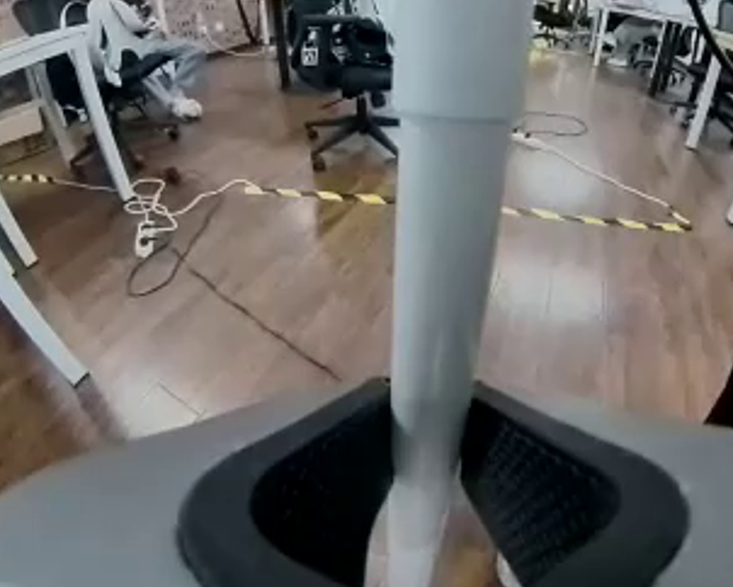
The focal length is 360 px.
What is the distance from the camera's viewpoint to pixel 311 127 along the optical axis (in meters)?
1.825

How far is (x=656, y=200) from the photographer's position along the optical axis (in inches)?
49.94

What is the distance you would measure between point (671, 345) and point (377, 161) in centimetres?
138.2

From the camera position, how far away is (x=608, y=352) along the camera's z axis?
0.860m

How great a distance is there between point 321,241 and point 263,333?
402 mm

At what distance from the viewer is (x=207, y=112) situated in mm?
2263

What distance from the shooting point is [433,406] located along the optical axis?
3.94 inches

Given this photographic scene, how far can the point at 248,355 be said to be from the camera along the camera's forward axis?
3.211 ft

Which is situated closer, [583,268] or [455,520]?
[455,520]

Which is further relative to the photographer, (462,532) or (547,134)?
(547,134)

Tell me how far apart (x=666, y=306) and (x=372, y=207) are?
1.077 m

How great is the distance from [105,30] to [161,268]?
4.254 feet

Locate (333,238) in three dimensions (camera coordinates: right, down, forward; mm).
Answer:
(-116, -186, 1275)

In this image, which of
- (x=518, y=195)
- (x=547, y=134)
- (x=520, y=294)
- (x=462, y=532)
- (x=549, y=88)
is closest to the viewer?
(x=462, y=532)

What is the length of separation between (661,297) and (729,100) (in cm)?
254.2

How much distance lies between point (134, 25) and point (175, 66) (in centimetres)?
56.0

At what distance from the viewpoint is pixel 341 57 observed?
1.308 meters

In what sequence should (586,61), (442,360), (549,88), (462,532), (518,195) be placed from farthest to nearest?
(586,61), (549,88), (518,195), (462,532), (442,360)

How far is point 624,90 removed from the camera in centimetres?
233.8

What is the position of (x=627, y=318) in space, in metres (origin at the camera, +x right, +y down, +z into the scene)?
(0.733, 0.108, 0.913)

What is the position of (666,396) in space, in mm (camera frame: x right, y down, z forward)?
(714, 298, 748)

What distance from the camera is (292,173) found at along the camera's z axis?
5.306 ft

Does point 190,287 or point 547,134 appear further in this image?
point 547,134
